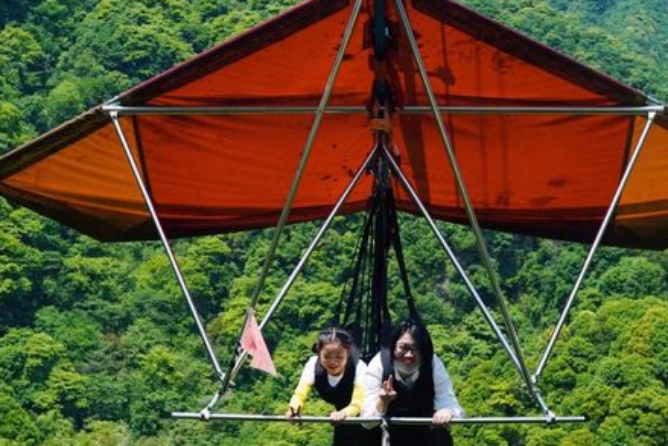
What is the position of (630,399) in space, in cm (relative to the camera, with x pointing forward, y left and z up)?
(7417, -1290, -767)

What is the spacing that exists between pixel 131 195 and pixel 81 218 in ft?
1.57

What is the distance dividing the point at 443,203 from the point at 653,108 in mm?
3481

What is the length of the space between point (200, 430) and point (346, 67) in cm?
6721

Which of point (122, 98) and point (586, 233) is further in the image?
point (586, 233)

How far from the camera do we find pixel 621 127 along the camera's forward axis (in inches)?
492

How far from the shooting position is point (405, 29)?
10318 mm

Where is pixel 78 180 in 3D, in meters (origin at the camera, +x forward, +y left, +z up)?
(13.09, 1.96, 0.33)

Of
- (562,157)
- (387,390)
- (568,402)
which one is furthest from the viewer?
(568,402)

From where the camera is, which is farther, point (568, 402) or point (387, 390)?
point (568, 402)

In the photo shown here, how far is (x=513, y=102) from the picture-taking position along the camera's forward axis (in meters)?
12.1

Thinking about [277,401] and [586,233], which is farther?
[277,401]

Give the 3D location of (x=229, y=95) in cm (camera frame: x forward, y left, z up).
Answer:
(1185, 73, 89)

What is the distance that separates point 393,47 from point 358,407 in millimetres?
2411

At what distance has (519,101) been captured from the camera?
12031 mm

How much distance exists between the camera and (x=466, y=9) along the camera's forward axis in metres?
10.7

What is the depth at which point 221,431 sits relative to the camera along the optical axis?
7765 cm

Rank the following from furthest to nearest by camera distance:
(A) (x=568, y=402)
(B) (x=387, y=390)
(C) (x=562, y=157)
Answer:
1. (A) (x=568, y=402)
2. (C) (x=562, y=157)
3. (B) (x=387, y=390)

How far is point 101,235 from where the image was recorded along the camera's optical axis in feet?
46.9

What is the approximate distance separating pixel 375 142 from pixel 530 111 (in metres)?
1.97

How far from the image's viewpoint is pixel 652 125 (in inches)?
475

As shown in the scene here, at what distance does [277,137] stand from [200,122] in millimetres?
783

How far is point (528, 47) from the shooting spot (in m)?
11.1
